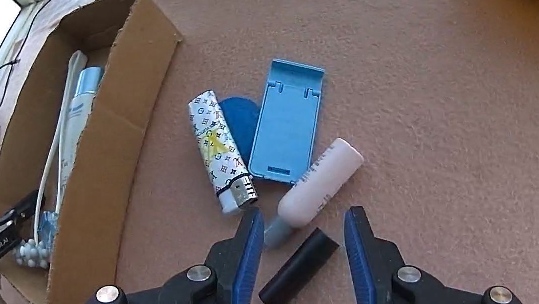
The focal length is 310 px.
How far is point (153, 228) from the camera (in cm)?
19.7
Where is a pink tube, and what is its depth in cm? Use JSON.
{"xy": [319, 183], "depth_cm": 16.3}
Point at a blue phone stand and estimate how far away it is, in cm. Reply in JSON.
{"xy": [287, 120], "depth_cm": 19.0}
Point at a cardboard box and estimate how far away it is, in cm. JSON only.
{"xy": [101, 138], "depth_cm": 17.6}
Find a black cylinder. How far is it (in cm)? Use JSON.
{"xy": [299, 269], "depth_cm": 15.2}
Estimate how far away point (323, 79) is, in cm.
20.7
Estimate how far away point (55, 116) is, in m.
0.267
